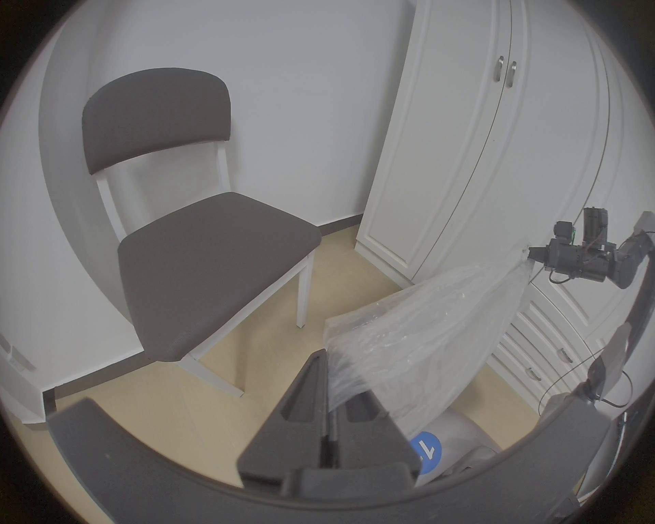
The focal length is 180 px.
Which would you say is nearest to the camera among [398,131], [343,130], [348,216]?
[398,131]

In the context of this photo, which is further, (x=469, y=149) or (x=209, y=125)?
(x=469, y=149)

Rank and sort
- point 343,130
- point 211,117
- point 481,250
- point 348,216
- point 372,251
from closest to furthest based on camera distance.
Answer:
point 211,117 < point 481,250 < point 343,130 < point 372,251 < point 348,216

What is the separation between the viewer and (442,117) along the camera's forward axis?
0.453 m

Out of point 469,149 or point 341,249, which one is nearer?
point 469,149

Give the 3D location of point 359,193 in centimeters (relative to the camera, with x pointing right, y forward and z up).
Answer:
(21.5, 113.8, 46.8)

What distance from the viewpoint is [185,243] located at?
0.952ft

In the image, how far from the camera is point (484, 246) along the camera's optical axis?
522 mm

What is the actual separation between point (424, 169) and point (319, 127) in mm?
477

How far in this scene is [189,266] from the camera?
252mm

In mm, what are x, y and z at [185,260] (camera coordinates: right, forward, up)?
(-250, 259, 4)

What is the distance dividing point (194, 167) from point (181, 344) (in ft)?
1.889

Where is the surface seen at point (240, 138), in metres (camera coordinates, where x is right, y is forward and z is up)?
(-0.305, 0.501, 0.435)

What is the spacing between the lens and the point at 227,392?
1.198 feet

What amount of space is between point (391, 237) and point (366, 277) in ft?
0.829

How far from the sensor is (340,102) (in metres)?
0.626

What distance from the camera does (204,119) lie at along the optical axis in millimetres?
313

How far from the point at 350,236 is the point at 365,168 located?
0.460 metres

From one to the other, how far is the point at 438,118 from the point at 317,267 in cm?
86.5

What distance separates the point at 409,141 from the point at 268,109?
55.7cm

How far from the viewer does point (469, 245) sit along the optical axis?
0.568 m

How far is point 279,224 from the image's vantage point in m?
0.385

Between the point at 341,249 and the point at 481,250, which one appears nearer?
the point at 481,250
